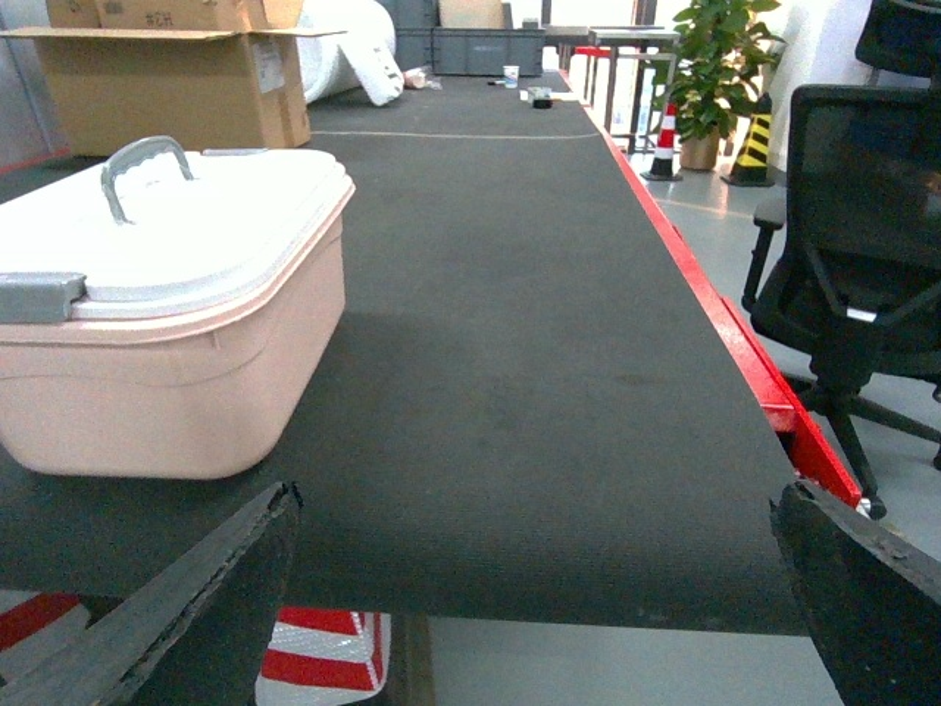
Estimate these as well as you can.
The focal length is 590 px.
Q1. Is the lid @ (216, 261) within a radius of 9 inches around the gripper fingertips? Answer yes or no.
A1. no

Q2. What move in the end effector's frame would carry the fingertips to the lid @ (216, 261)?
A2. left: 6.5 inches, then down: 1.9 inches, then forward: 9.9 inches

